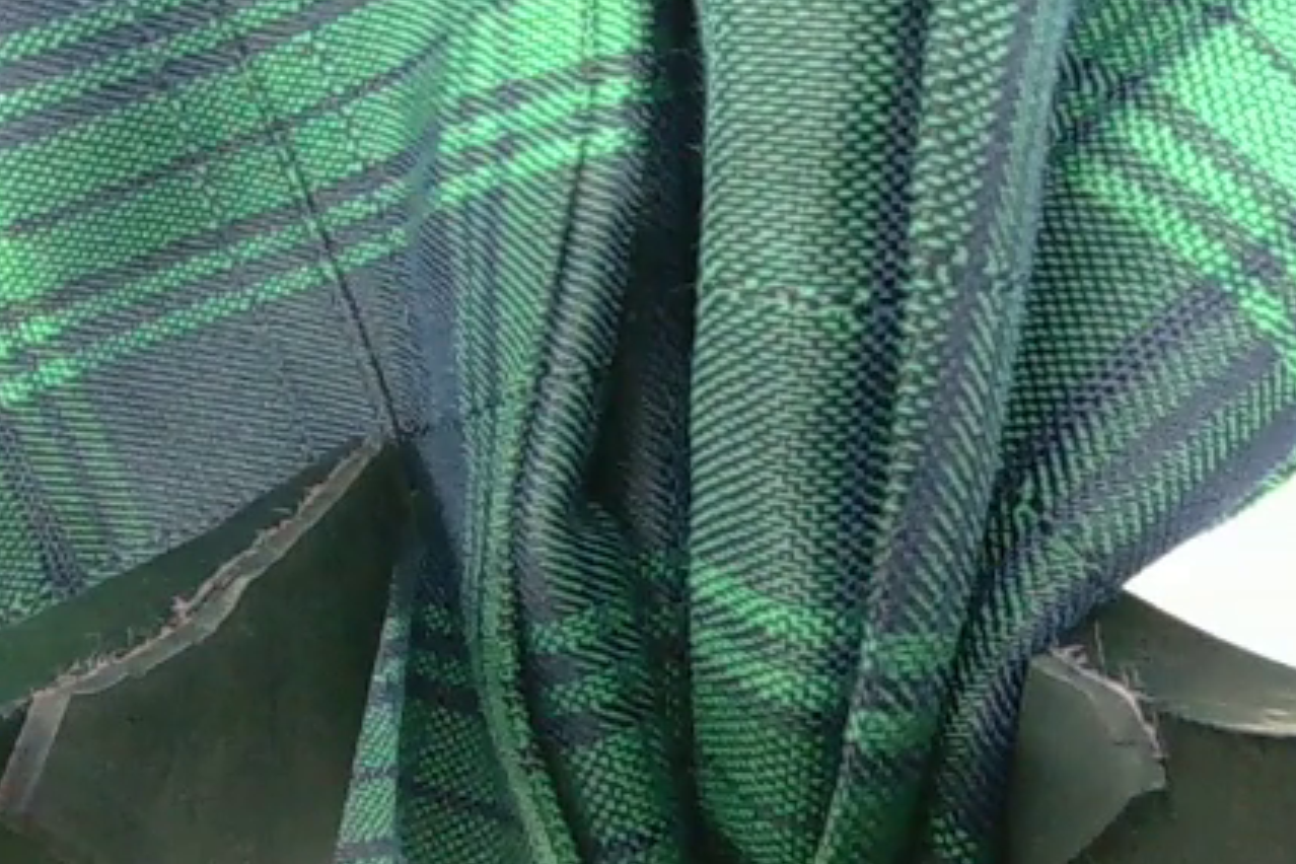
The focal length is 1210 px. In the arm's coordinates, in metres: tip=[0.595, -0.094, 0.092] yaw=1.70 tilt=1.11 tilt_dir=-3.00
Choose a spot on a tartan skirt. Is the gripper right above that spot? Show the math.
Tartan skirt: at (868, 181)
Spot straight below the gripper: (617, 462)
Error right in the picture ≈ 0.023 m
Error up in the picture ≈ 0.013 m
Picture right, in the arm's axes = (cos(yaw), sin(yaw)) = (cos(1.70), sin(1.70)) = (-0.129, 0.992)
Picture up, in the arm's axes = (-sin(yaw), cos(yaw)) = (-0.992, -0.129)
Move = error right * picture right + error up * picture up = 0.023 * (-0.129, 0.992) + 0.013 * (-0.992, -0.129) = (-0.016, 0.021) m
Target = tip + move = (0.595, -0.094) + (-0.016, 0.021) = (0.579, -0.073) m
Distance to move = sqrt((-0.016)^2 + 0.021^2) = 0.026 m
Lined up (within 0.02 m)? 0.026 >= 0.02, so no
